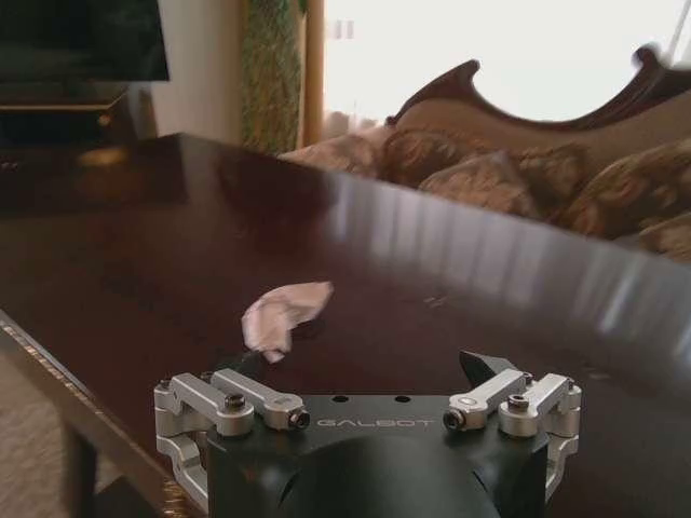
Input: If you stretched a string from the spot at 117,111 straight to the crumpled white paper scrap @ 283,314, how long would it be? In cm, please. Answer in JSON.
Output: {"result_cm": 226}
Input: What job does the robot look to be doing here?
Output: It seems to be clearing a crumpled scrap off a dark tabletop.
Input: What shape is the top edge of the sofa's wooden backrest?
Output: Curved, with scrolled peaks
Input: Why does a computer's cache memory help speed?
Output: It keeps frequently used data close to the CPU so it can be fetched faster than from main memory.
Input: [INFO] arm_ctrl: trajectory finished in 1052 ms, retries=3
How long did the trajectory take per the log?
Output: 1052 ms
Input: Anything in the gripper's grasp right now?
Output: No, nothing held
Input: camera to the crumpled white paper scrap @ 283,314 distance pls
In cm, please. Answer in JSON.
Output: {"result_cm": 31}
